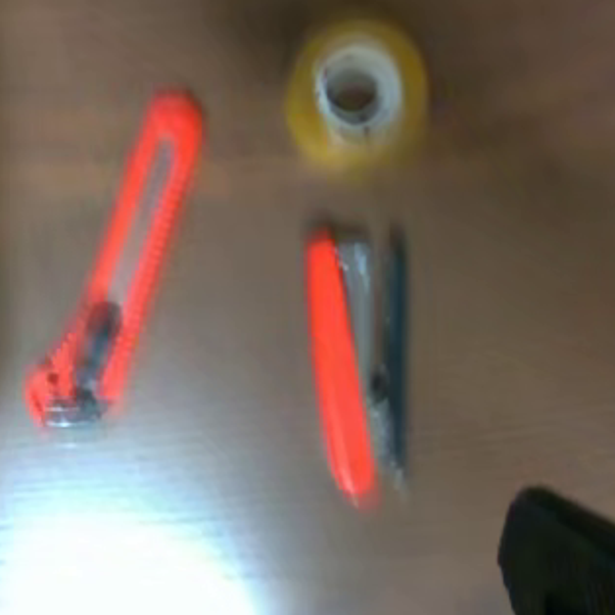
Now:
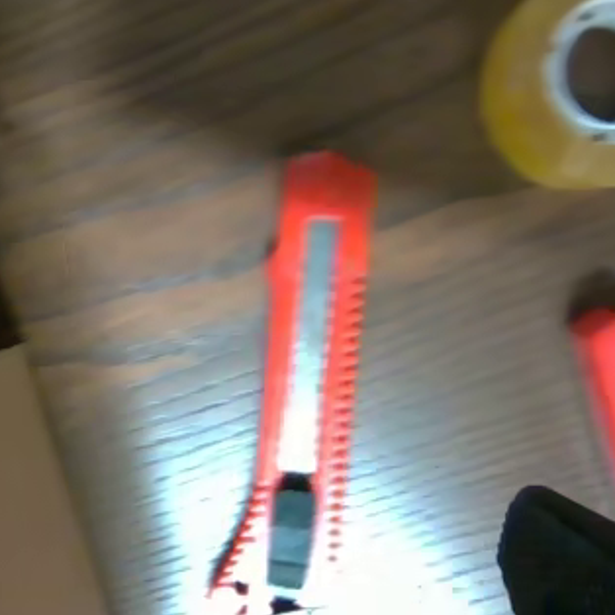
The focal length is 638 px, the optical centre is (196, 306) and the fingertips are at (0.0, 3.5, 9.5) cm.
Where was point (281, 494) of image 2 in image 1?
[96, 314]
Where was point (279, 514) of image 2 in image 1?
[91, 327]
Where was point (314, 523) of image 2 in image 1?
[115, 339]
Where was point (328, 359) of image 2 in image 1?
[150, 230]
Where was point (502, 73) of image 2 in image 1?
[296, 79]
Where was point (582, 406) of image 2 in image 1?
[304, 303]
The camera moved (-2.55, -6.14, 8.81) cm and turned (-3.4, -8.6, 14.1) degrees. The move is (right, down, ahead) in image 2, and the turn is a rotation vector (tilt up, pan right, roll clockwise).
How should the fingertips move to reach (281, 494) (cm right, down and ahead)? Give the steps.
Same point in image 1: (96, 314)
Lens distortion: small
Without the rotation = (96, 314) rotated by (3.4, 8.6, -14.1) degrees = (192, 289)
Parallax in y = 289 - 494 = -205 px
Pixels from centre = 289 - 306 = -17 px
Depth = (focal length * move down - pixels from centre * move ahead) / parallax = (638 * (-6.14) - (-17) * 8.81) / (-205) = (-3917.32 - (-149.77)) / (-205) = -3767.55 / (-205) = 18.4 cm
Right of the camera = (x - centre x) * depth / focal length = (281 - 196) * 18.4 / 638 = 2.5 cm
Down from the camera = (y - centre y) * depth / focal length = (494 - 306) * 18.4 / 638 = 5.4 cm
Offset = (right, down, depth) - fingertips = (2.5, 5.4, 18.4) - (0.0, 3.5, 9.5) = (2.5, 1.9, 8.9) cm
Is that point where the fingertips would close? no
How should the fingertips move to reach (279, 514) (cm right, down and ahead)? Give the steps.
Same point in image 1: (91, 327)
Lens distortion: small
Without the rotation = (91, 327) rotated by (3.4, 8.6, -14.1) degrees = (190, 302)
Parallax in y = 302 - 514 = -212 px
Pixels from centre = 302 - 306 = -4 px
Depth = (focal length * move down - pixels from centre * move ahead) / parallax = (638 * (-6.14) - (-4) * 8.81) / (-212) = (-3917.32 - (-35.24)) / (-212) = -3882.08 / (-212) = 18.3 cm
Right of the camera = (x - centre x) * depth / focal length = (279 - 196) * 18.3 / 638 = 2.4 cm
Down from the camera = (y - centre y) * depth / focal length = (514 - 306) * 18.3 / 638 = 6.0 cm
Offset = (right, down, depth) - fingertips = (2.4, 6.0, 18.3) - (0.0, 3.5, 9.5) = (2.4, 2.5, 8.8) cm
Is that point where the fingertips would close? no
